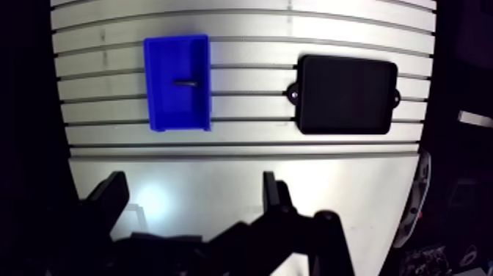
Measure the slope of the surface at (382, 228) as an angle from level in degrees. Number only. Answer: 0
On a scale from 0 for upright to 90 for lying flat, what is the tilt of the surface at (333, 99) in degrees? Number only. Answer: 88
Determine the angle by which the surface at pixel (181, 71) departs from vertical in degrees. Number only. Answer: 88
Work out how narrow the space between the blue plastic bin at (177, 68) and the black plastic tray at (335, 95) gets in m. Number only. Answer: 0.15
